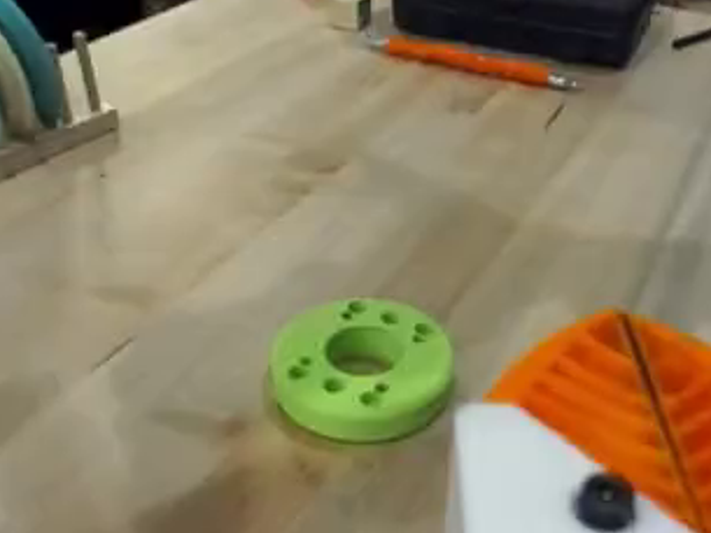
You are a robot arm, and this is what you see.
- point <322, 254> camera depth: 516 mm.
- point <10, 180> camera depth: 591 mm.
- point <150, 122> camera depth: 668 mm.
- point <509, 159> camera depth: 622 mm.
